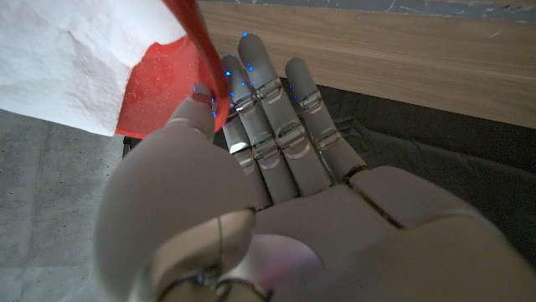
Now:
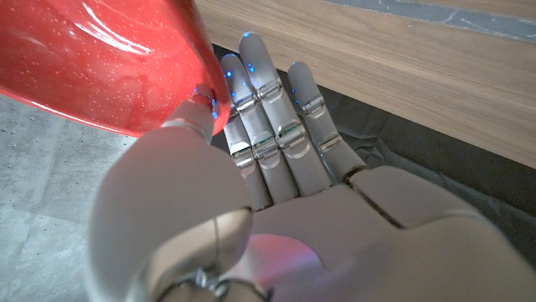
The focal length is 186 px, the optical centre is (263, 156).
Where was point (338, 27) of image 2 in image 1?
[296, 26]
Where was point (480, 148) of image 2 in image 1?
[443, 111]
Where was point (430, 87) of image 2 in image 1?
[389, 66]
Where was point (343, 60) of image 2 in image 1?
[308, 54]
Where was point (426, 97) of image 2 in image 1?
[388, 75]
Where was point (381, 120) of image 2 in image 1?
[353, 102]
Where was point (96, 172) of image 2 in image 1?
[83, 210]
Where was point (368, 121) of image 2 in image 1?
[342, 105]
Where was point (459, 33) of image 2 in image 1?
[401, 18]
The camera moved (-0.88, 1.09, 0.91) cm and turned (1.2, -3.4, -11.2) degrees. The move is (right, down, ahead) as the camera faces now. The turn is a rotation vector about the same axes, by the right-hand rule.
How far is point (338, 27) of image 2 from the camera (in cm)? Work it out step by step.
Same point in image 1: (296, 26)
Lens distortion: small, but non-square pixels can throw off triangulation
Depth by eye ≈ 24.8 cm
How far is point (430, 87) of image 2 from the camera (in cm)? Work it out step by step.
Same point in image 1: (389, 66)
Lens distortion: small, but non-square pixels can throw off triangulation
Depth by eye ≈ 26.4 cm
